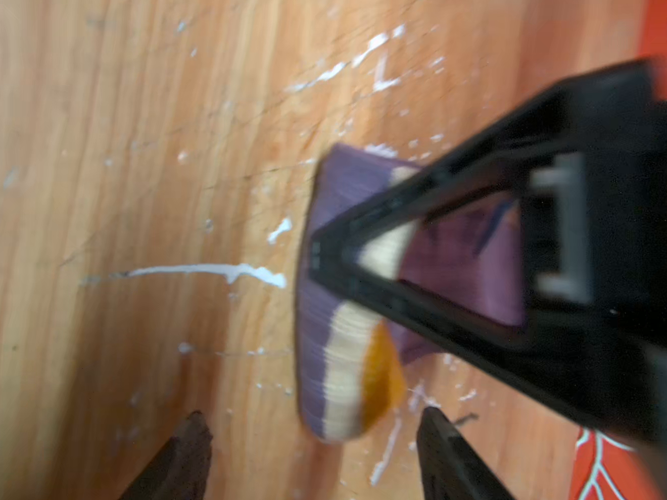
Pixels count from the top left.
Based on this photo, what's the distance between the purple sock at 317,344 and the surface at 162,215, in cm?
6.1 centimetres
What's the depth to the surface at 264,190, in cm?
10.9 centimetres
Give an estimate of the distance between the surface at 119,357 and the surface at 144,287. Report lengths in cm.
1.8 centimetres
